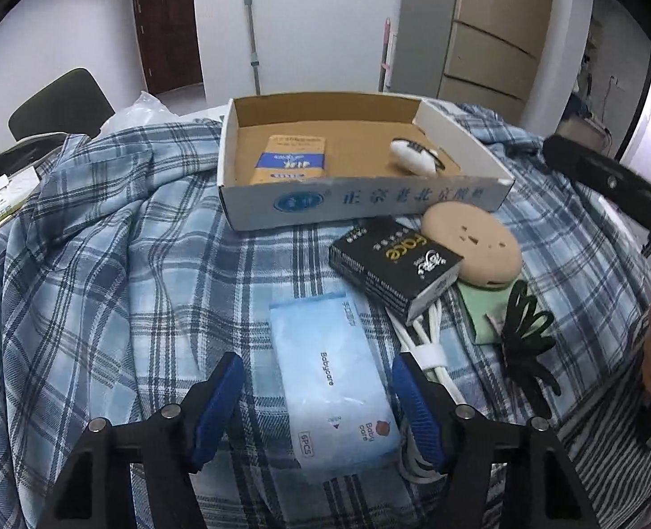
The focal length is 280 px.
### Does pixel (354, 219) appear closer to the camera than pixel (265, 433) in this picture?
No.

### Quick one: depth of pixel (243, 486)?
About 9.1 cm.

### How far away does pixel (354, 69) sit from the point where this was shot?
About 114.2 cm.

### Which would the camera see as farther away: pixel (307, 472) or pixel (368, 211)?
Pixel (368, 211).

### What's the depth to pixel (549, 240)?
About 21.4 cm.

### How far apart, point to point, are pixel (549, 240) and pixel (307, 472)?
About 29.3 cm.

